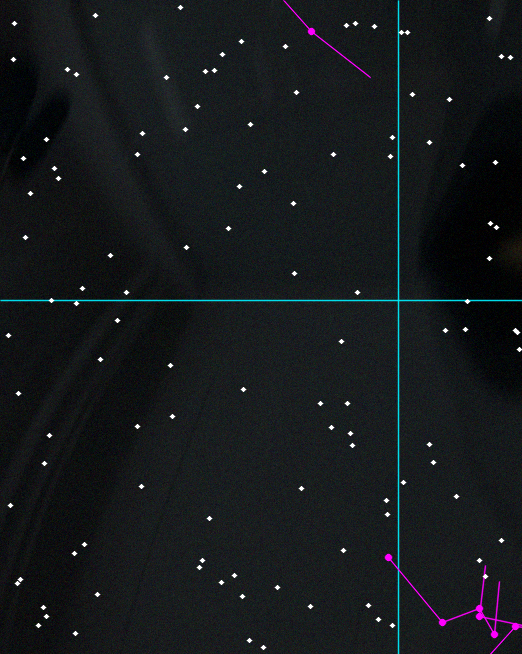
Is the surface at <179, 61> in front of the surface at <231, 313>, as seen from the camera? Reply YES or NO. YES
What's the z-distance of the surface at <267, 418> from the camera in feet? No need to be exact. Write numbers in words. Five feet
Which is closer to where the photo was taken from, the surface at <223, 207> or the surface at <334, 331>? The surface at <223, 207>
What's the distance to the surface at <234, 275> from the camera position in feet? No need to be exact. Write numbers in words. Six feet
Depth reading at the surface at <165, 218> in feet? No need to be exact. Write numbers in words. Five feet
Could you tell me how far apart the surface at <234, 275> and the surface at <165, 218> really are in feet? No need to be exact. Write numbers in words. Two feet
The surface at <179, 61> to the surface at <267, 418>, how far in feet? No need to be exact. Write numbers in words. Six feet
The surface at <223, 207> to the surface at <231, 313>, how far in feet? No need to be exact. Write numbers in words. Three feet
